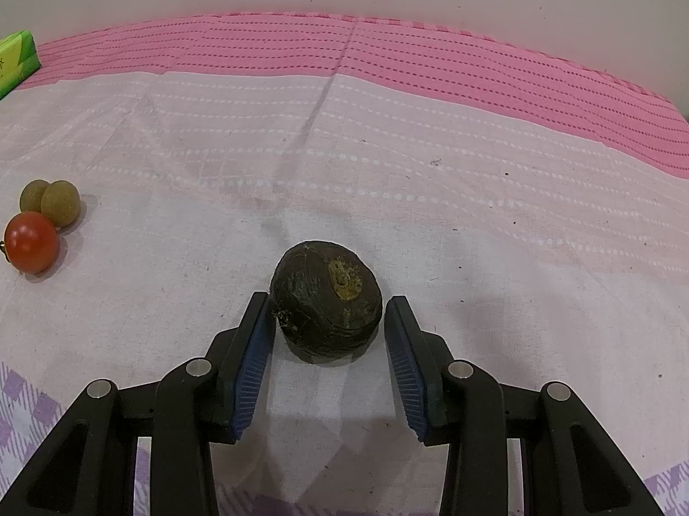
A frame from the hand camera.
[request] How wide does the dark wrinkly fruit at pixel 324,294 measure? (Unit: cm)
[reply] Approximately 3.4 centimeters
